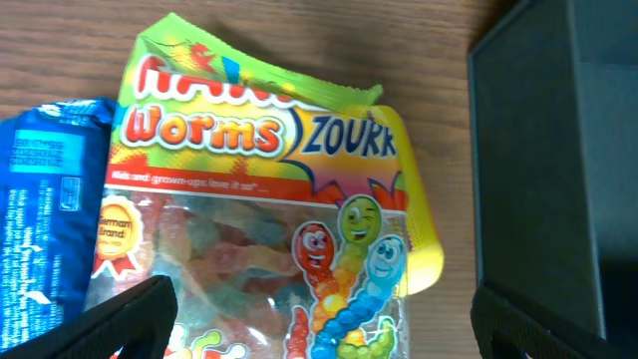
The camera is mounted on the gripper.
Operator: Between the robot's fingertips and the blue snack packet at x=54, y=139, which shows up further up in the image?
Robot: The blue snack packet at x=54, y=139.
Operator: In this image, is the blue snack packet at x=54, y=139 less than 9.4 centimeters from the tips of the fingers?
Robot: Nope.
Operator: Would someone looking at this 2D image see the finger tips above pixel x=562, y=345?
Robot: Yep.
